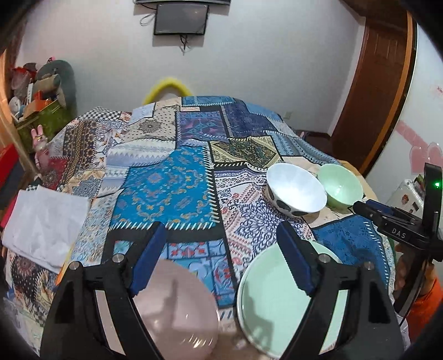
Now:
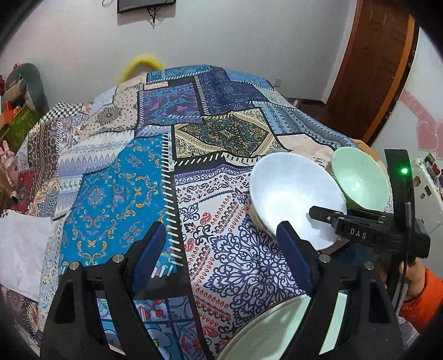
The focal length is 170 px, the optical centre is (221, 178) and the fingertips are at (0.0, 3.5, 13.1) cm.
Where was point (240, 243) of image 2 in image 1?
[256, 210]
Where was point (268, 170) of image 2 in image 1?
[277, 172]
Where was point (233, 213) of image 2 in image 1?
[252, 194]
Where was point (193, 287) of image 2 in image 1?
[227, 233]
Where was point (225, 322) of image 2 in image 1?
[247, 254]
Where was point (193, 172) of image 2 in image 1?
[226, 170]
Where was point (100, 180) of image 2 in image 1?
[156, 169]
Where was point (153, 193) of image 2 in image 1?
[199, 180]
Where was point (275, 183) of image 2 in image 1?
[281, 180]
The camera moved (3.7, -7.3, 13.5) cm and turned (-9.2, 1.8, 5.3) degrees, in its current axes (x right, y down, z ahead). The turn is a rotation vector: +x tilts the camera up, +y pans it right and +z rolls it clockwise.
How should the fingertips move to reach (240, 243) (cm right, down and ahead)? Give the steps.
In image 1: (256, 210)
Lens distortion: small
With the camera's turn undone = (256, 210) rotated by (9.2, -1.8, -5.3) degrees = (251, 179)
Shift in y = 179 − 243 = -64 px
Pixels from centre = 179 − 178 = 1 px
Depth = (focal length × move down − pixels from centre × move ahead) ÷ shift = (170 × (-7.3) − 1 × 13.5) ÷ (-64) = (-1241 − 13.5) ÷ (-64) = -1254.5 ÷ (-64) = 19.6 cm
Right of the camera ≈ 2.2 cm
Down from the camera ≈ 7.8 cm
From the fingertips = (right, down, depth) − fingertips = (2.2, 7.8, 19.6) − (0.0, 3.5, 13.1) = (2.2, 4.3, 6.5) cm
Between the fingers? no
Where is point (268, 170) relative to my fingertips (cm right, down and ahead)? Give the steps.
In image 1: (277, 172)
Lens distortion: small
With the camera's turn undone = (277, 172) rotated by (9.2, -1.8, -5.3) degrees = (270, 139)
Shift in y = 139 − 170 = -31 px
Pixels from centre = 139 − 178 = -39 px
Depth = (focal length × move down − pixels from centre × move ahead) ÷ shift = (170 × (-7.3) − (-39) × 13.5) ÷ (-31) = (-1241 − (-526.5)) ÷ (-31) = -714.5 ÷ (-31) = 23.0 cm
Right of the camera = (x − centre x) × depth ÷ focal length = (268 − 221) × 23.0 ÷ 170 = 6.4 cm
Down from the camera = (y − centre y) × depth ÷ focal length = (170 − 178) × 23.0 ÷ 170 = -1.1 cm
From the fingertips = (right, down, depth) − fingertips = (6.4, -1.1, 23.0) − (0.0, 3.5, 13.1) = (6.4, -4.6, 9.9) cm
Between the fingers? no
